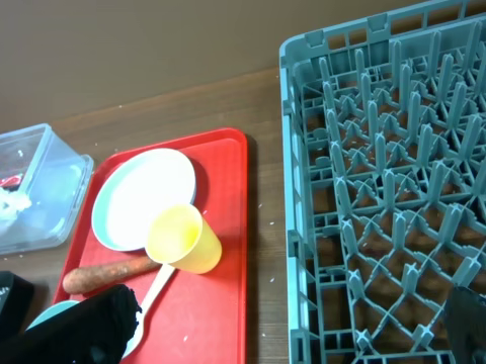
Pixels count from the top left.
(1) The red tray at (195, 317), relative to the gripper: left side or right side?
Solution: Left.
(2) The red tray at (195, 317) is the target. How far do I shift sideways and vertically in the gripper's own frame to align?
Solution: Left by 11.9 cm, then down by 26.1 cm.
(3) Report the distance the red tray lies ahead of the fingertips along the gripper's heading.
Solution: 23.5 cm.
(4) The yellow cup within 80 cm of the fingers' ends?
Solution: Yes.
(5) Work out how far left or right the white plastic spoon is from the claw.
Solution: Left by 18.3 cm.
